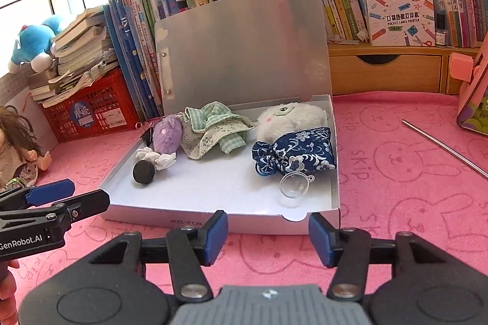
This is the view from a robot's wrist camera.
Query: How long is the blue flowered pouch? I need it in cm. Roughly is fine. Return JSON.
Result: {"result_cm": 9}
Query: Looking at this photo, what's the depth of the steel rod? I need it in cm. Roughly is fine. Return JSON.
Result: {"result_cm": 24}
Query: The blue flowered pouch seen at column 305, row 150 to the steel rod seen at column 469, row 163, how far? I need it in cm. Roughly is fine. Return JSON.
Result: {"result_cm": 20}
